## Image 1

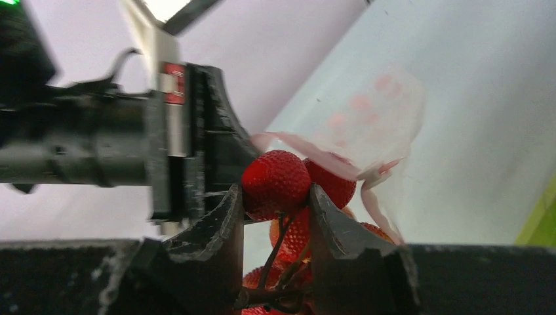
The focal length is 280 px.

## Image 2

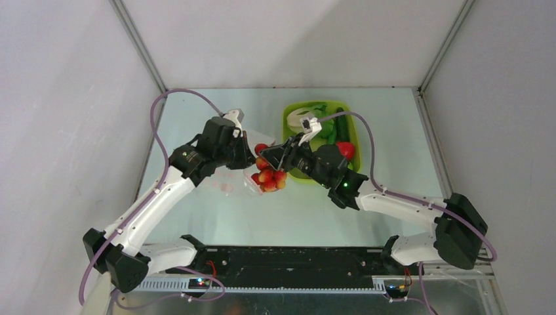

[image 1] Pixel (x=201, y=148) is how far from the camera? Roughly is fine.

That's 165 millimeters.

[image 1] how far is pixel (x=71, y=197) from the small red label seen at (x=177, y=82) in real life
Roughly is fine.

Somewhere around 596 millimeters.

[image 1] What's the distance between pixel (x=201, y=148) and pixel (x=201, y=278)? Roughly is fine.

I get 115 millimeters.

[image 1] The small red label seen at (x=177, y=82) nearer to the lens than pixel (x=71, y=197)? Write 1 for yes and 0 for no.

1

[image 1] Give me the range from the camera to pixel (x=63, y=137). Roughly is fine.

Approximately 156 millimeters.

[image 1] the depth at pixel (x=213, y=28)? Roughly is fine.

About 593 millimeters from the camera.

